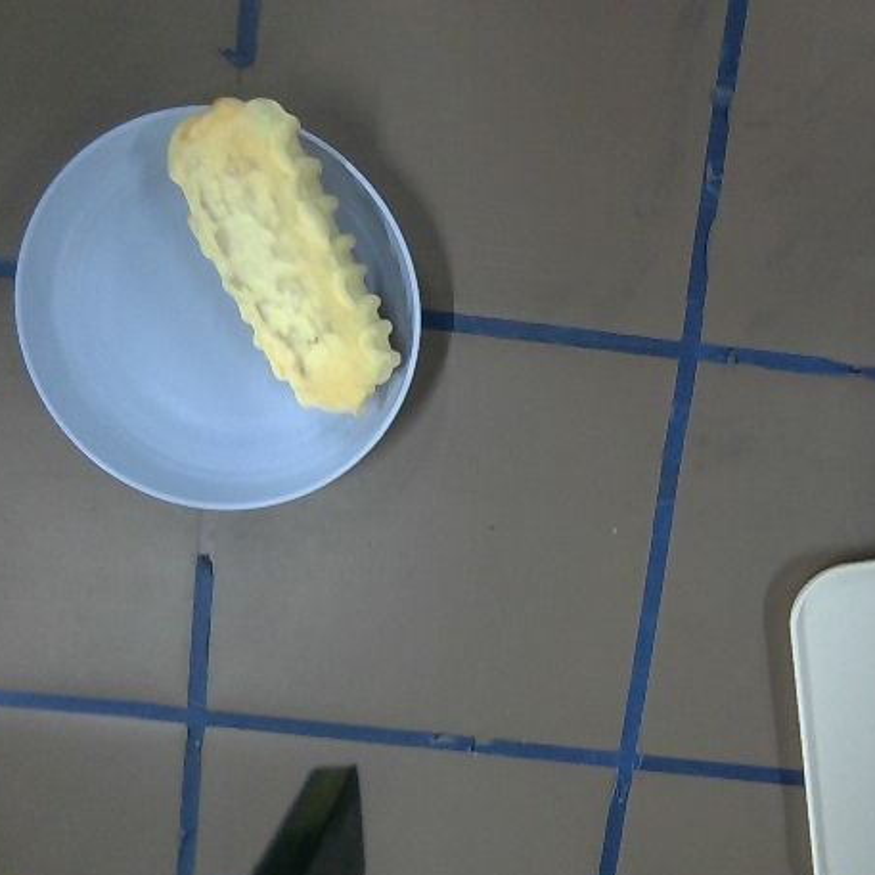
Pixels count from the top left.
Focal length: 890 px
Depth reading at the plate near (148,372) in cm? 46.5
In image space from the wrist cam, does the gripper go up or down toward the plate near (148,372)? up
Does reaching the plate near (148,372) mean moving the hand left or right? left
